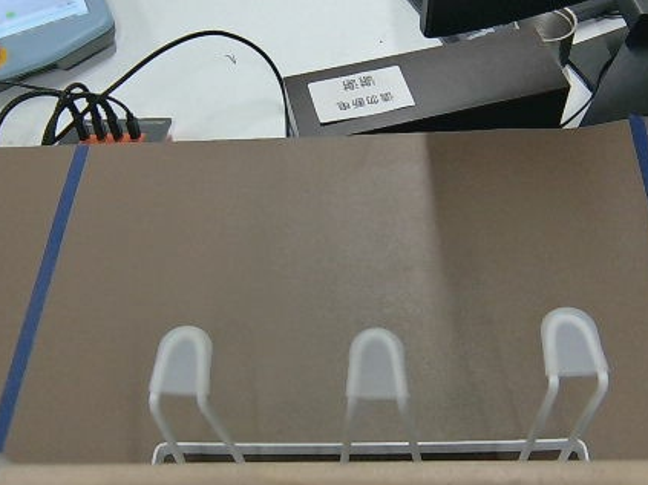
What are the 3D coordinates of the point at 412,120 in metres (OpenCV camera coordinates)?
(0.071, -0.098, 0.568)

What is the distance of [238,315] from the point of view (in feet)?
1.44

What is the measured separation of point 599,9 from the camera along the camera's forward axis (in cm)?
70.5

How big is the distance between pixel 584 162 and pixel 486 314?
0.464ft

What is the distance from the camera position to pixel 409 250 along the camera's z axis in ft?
1.49

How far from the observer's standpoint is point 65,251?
1.560 ft

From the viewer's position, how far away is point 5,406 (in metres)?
0.42

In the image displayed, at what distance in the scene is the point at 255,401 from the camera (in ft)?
1.33

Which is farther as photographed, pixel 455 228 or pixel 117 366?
pixel 455 228

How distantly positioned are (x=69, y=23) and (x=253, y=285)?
16.67 inches

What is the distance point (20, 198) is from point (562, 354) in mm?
402

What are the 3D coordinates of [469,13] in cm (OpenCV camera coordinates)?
(10.5, -16.5, 50.8)

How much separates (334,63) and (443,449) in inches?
17.53

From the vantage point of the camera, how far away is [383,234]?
0.46 metres

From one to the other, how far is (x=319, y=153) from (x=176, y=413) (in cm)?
20.7

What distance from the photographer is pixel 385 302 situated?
1.428 ft

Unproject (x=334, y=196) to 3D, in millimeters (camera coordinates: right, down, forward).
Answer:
(7, -31, 485)

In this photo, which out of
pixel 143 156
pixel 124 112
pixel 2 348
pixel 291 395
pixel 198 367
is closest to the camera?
pixel 198 367

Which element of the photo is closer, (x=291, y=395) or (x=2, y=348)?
(x=291, y=395)

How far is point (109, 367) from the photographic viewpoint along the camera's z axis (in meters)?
0.42

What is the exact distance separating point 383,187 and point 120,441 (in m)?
0.23

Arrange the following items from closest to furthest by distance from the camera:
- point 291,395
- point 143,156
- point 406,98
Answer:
point 291,395
point 143,156
point 406,98
